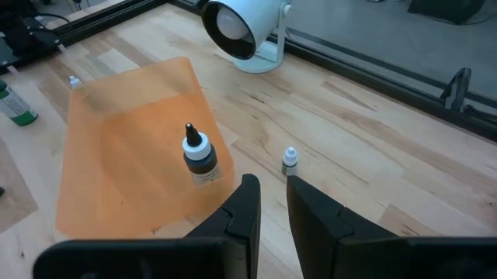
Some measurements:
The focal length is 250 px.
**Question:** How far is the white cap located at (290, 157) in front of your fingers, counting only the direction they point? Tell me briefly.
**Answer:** About 19.3 cm.

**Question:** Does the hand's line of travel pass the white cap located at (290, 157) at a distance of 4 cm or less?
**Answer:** no

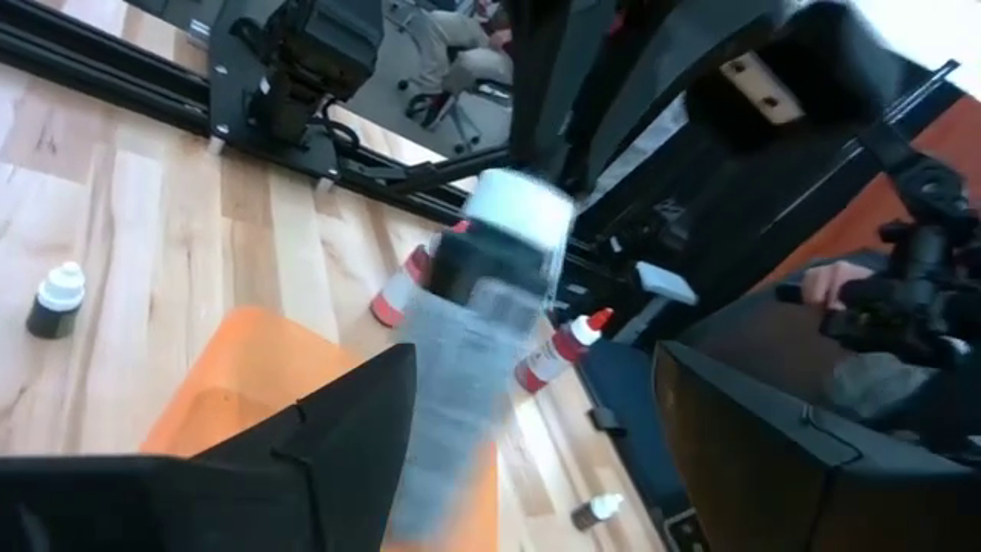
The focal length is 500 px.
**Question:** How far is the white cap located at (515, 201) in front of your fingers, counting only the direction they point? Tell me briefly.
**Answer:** About 2.8 cm.

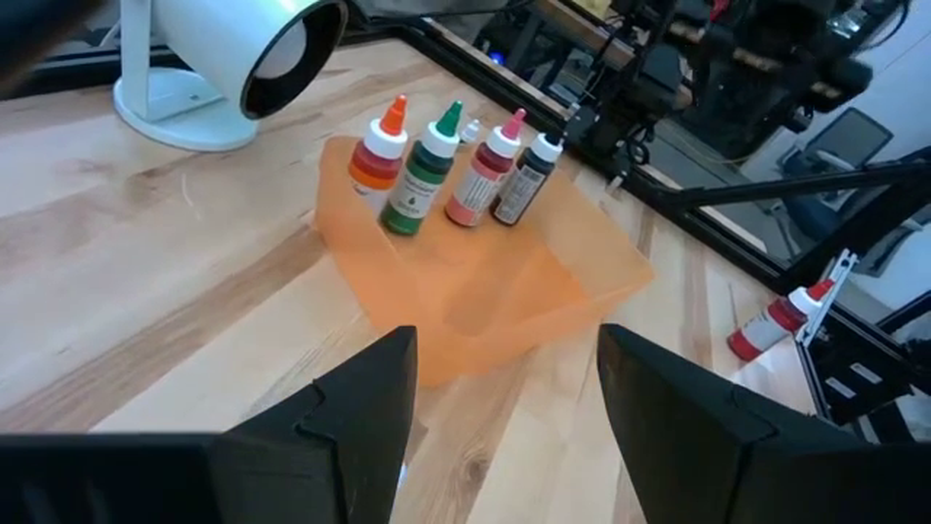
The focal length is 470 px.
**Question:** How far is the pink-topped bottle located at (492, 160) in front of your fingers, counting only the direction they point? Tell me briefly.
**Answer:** About 32.0 cm.

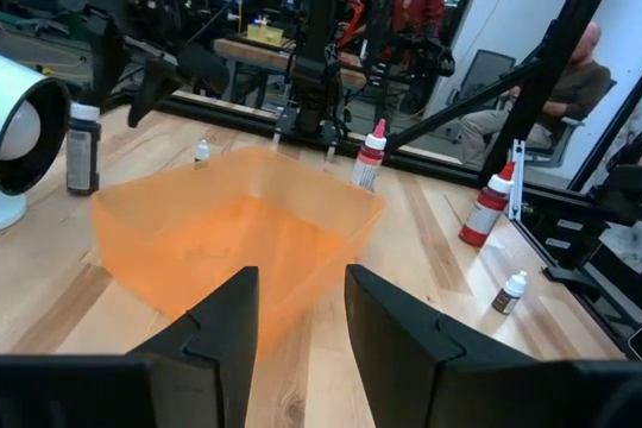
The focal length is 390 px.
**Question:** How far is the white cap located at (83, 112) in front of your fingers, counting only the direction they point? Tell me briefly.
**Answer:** About 31.1 cm.

